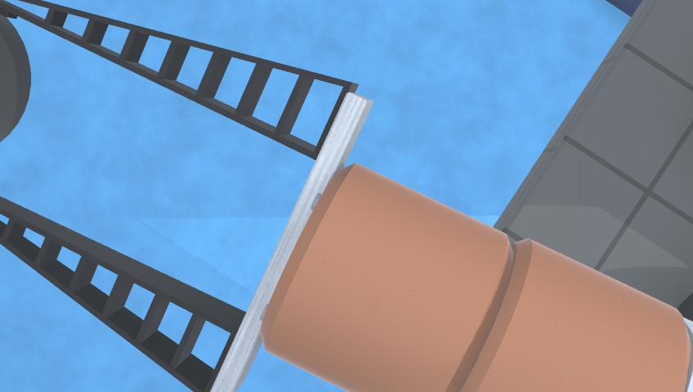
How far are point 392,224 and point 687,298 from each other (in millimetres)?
246

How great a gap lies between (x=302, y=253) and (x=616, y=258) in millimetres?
244

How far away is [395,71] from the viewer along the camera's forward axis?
134.5cm

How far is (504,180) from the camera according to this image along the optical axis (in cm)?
134.7

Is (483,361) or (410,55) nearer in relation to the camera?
(483,361)

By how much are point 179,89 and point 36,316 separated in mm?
1239

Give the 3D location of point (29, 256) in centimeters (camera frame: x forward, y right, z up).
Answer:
(23.9, -9.4, -1.8)

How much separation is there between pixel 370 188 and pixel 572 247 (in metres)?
0.21

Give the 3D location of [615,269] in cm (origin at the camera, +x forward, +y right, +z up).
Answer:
(40.0, 13.3, -3.6)

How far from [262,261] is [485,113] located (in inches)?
17.52

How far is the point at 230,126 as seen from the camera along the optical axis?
134.6 cm

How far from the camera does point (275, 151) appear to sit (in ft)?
4.42

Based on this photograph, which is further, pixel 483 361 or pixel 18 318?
pixel 18 318

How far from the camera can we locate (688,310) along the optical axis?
38.5cm

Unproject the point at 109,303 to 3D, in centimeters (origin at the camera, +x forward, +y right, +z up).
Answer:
(23.5, -6.9, -3.1)

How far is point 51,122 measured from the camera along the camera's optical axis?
1.35 meters

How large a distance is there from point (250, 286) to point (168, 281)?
44.07 inches

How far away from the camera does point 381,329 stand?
0.666 ft

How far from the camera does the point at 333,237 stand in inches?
8.07

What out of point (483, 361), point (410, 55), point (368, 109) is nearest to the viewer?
point (483, 361)

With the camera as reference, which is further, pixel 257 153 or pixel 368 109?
pixel 257 153

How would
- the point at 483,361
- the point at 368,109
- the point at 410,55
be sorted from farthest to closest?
the point at 410,55
the point at 368,109
the point at 483,361

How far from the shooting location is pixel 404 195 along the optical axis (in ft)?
0.72
